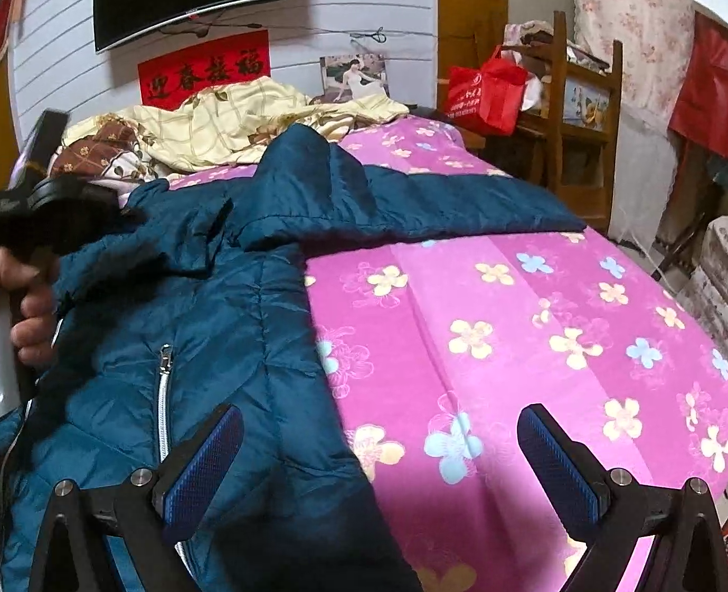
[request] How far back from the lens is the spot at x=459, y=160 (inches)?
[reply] 23 in from the camera.
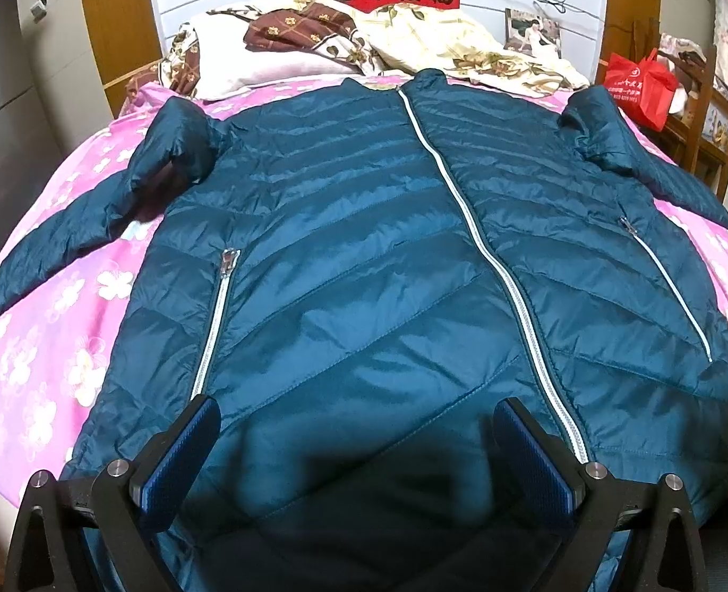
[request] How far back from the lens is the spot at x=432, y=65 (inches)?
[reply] 30 in from the camera.
